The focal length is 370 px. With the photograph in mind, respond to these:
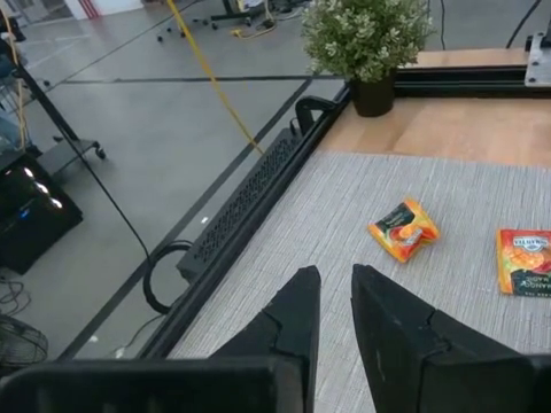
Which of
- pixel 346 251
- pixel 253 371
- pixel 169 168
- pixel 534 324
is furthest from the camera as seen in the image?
pixel 169 168

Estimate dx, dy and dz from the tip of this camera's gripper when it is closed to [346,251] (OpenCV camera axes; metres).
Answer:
(0.067, 0.033, 0.323)

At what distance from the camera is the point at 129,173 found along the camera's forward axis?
2.553 meters

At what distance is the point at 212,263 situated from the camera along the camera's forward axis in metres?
0.455

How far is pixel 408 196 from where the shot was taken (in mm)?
465

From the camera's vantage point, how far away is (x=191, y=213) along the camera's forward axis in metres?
2.034

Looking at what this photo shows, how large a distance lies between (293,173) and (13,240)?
79.71 inches

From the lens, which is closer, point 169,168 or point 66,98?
point 169,168

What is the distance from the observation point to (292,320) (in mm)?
70

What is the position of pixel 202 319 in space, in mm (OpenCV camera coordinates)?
(-81, 127, 420)

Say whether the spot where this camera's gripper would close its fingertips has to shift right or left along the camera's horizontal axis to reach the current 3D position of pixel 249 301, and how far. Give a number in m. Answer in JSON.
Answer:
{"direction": "left", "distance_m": 0.045}

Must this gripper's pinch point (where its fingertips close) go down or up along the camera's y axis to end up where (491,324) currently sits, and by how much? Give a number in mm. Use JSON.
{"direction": "down", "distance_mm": 86}

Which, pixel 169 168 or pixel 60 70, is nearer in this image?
pixel 169 168

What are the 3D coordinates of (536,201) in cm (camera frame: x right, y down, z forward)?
(29.6, -0.6, 40.2)

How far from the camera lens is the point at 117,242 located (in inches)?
79.46

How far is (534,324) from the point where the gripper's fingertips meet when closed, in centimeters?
30.3

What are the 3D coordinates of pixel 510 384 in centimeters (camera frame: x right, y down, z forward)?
(2.4, 1.8, 3.6)

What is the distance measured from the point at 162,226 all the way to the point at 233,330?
5.653 ft

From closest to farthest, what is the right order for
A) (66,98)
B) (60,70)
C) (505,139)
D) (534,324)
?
(534,324), (505,139), (66,98), (60,70)

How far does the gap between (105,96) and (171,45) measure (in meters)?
1.204

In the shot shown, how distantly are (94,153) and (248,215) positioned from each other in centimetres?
279.1

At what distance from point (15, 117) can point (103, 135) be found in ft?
1.949

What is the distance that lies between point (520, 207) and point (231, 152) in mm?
2094

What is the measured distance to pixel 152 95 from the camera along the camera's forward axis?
351.9 centimetres

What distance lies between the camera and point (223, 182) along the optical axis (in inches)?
85.23

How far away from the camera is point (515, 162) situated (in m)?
0.452

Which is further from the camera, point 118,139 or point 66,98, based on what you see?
point 66,98
